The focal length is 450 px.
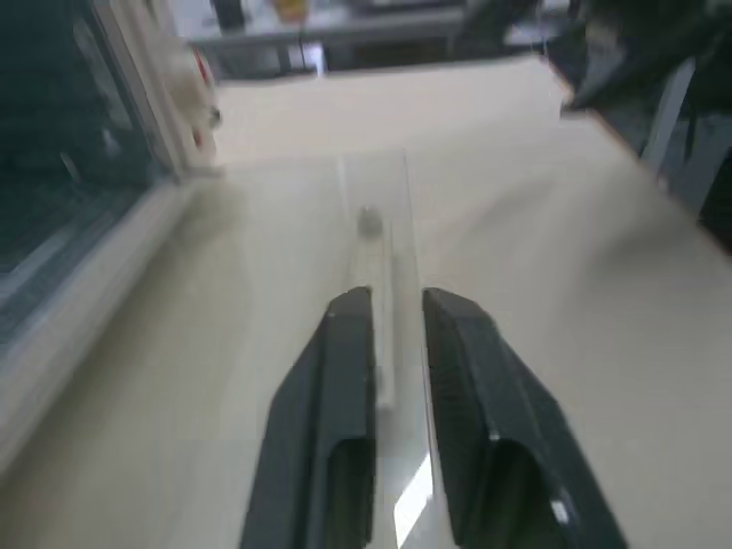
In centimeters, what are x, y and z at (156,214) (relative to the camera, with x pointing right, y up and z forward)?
(-12.9, 3.8, 27.6)

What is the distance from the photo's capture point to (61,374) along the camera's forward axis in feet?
0.589

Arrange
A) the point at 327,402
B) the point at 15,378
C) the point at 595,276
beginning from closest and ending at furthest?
the point at 327,402 → the point at 15,378 → the point at 595,276

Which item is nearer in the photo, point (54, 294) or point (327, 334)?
point (327, 334)

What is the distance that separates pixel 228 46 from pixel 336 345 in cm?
83.2

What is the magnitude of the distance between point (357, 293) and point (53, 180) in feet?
1.055

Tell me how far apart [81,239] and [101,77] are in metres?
0.101

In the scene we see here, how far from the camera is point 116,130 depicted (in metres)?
0.291

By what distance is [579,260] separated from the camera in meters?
0.255

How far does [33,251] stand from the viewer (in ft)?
0.818

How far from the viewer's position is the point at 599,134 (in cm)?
38.3

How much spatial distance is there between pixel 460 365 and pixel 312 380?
23 mm

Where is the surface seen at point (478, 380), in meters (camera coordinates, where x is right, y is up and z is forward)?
(0.017, -0.015, 0.067)

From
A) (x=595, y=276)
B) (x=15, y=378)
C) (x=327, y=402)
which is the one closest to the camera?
(x=327, y=402)

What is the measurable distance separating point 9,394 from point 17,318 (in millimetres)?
49

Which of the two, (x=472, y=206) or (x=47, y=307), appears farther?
(x=472, y=206)

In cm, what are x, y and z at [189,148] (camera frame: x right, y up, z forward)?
(-12.5, 9.1, 31.8)

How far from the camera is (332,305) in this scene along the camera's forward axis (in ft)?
0.272

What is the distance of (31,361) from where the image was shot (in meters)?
0.183

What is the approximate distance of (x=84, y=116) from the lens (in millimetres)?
289

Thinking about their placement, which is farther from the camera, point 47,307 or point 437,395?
point 47,307

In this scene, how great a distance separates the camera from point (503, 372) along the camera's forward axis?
0.224 feet
